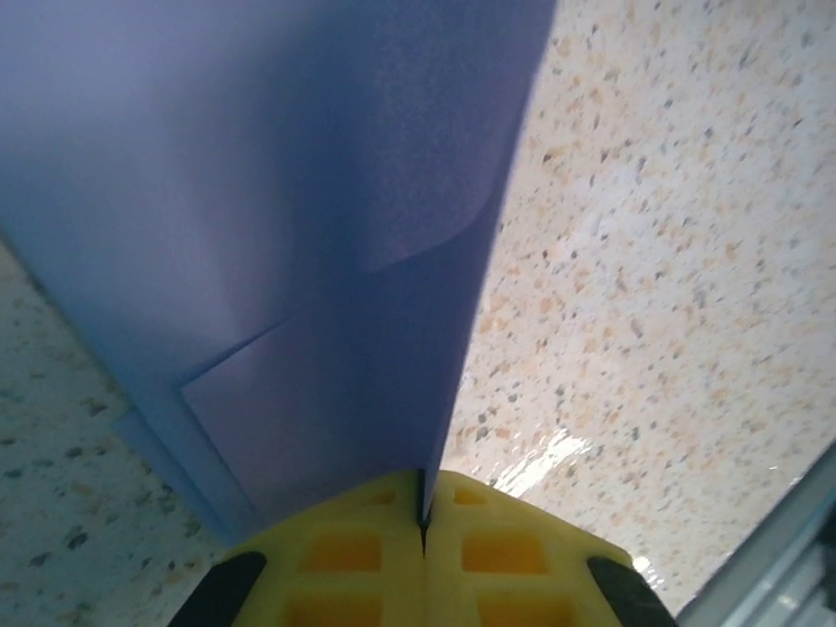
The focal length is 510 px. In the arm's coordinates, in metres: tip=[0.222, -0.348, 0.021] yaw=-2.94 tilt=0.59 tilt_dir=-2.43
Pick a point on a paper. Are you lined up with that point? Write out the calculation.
Paper: at (302, 235)
Spot straight below the gripper: (402, 478)
Offset right in the picture ≈ -0.018 m
Offset up in the picture ≈ 0.048 m
Picture right, in the arm's axes = (cos(yaw), sin(yaw)) = (cos(-2.94), sin(-2.94)) = (-0.980, -0.200)
Picture up, in the arm's axes = (-sin(yaw), cos(yaw)) = (0.200, -0.980)
Move = offset right * picture right + offset up * picture up = -0.018 * (-0.980, -0.200) + 0.048 * (0.200, -0.980) = (0.027, -0.043) m
Target = tip + move = (0.222, -0.348) + (0.027, -0.043) = (0.249, -0.391) m
Length of the move = sqrt(0.027^2 + (-0.043)^2) = 0.051 m
Lined up (within 0.02 m)? 0.051 >= 0.02, so no
